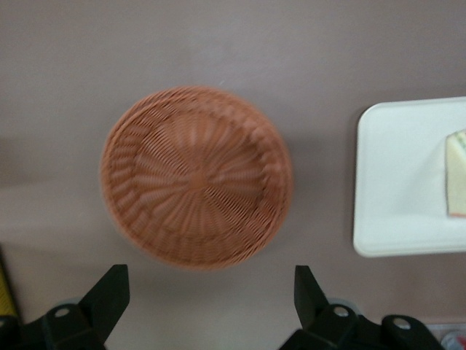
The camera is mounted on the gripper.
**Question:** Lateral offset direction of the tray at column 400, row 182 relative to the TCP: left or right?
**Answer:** right

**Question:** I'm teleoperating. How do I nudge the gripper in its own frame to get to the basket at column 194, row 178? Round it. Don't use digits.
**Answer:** left five centimetres; up zero centimetres; forward thirty-two centimetres

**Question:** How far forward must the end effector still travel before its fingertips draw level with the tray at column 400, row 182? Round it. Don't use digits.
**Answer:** thirty-one centimetres

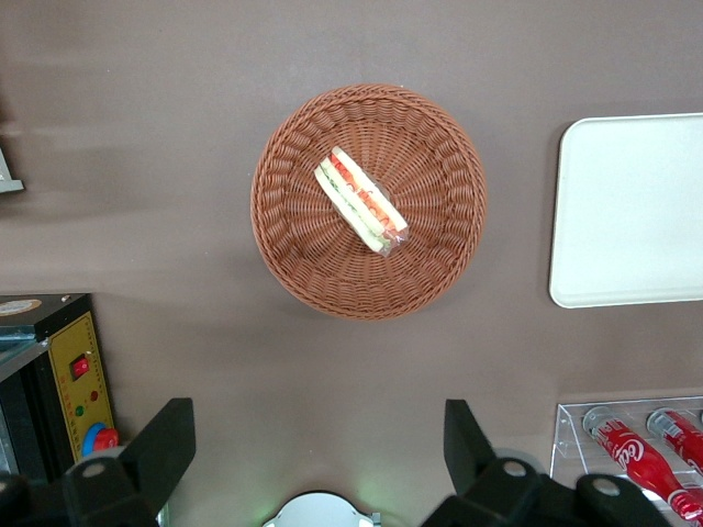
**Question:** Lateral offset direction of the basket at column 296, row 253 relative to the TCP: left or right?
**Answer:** left

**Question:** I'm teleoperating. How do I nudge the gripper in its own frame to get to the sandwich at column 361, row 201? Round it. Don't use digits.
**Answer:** right two centimetres; up seven centimetres; forward thirty-four centimetres

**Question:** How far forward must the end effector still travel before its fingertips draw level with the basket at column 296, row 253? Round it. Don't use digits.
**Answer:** forty-two centimetres

